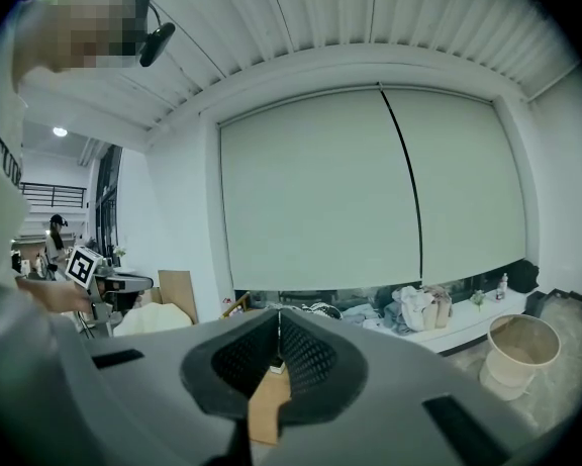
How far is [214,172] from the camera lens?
55.59 inches

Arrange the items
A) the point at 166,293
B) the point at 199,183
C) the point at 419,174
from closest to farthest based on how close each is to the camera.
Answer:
the point at 419,174 → the point at 199,183 → the point at 166,293

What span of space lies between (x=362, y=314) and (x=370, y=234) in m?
0.721

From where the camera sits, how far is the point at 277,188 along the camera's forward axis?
134.1 centimetres

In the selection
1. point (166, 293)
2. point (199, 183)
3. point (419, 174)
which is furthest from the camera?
point (166, 293)

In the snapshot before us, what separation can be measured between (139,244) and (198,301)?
4.500 feet

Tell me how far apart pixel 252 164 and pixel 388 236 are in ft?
4.539

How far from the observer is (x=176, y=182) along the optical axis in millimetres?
1396

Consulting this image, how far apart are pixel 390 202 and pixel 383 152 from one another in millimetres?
442

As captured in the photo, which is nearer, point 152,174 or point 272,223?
point 272,223

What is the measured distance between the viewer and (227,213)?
1.469 meters

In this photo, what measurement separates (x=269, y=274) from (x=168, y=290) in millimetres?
1303

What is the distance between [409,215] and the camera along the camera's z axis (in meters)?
1.093

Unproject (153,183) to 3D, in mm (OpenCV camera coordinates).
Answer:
(-1798, -664, 1525)

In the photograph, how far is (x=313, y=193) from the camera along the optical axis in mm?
1268

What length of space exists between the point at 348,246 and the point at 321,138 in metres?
0.962

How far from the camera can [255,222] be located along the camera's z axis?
1398 millimetres

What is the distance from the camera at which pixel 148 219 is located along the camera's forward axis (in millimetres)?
1561

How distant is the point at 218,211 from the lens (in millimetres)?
1435

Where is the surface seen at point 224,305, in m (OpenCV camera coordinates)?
(-0.642, 0.713, 1.330)

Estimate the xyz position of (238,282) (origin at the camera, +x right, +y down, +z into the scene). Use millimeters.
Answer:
(-527, 505, 1459)

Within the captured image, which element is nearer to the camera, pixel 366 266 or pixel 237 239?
pixel 366 266

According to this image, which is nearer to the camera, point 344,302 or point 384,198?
point 384,198
